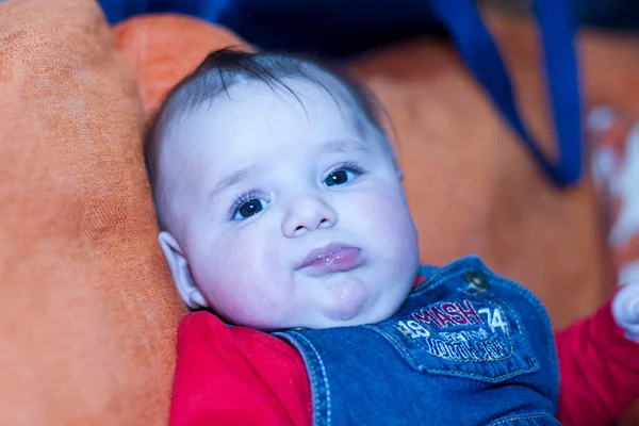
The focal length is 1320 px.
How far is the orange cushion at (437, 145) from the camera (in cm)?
77.1
